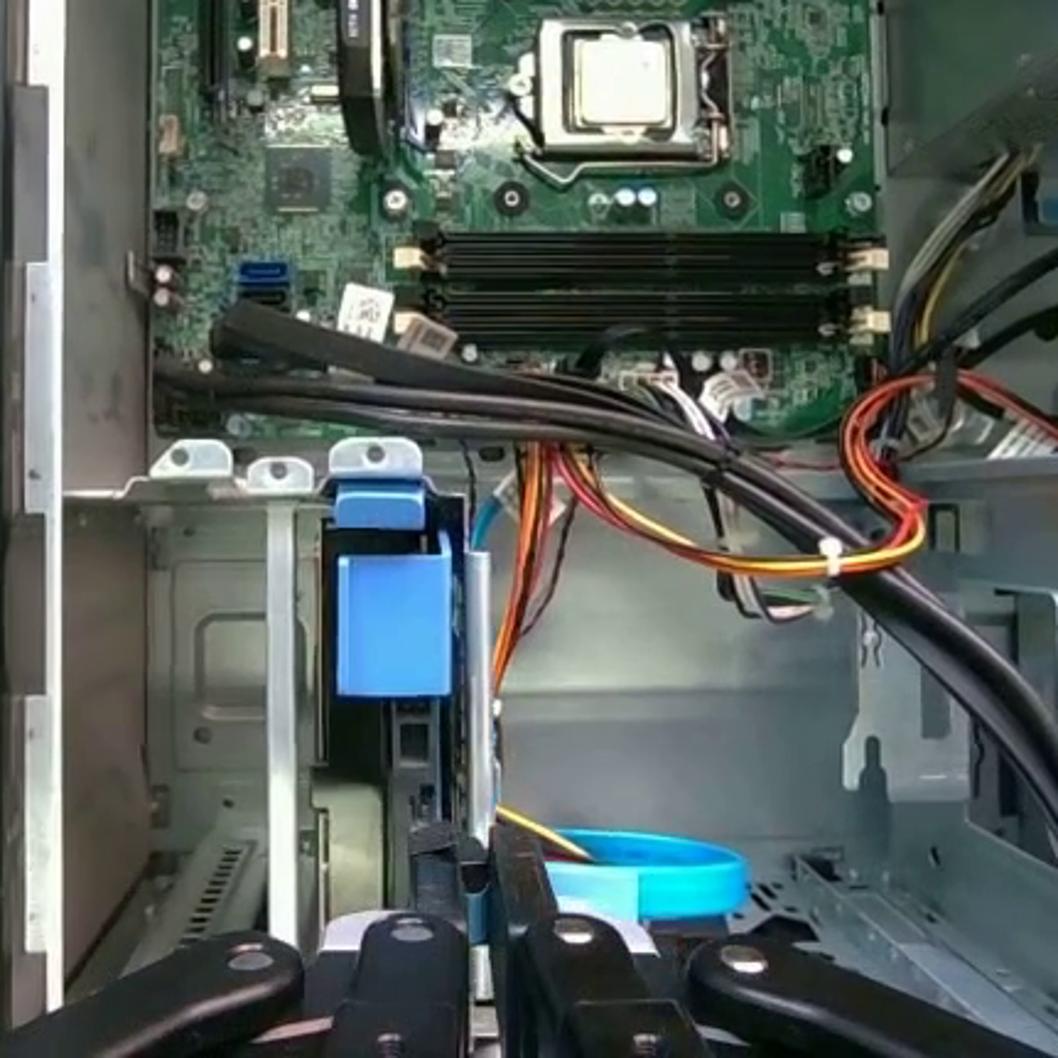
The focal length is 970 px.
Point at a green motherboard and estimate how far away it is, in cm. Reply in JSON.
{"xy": [256, 173], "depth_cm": 32.4}
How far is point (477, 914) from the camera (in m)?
0.137
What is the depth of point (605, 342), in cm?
29.9
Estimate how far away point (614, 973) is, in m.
0.098
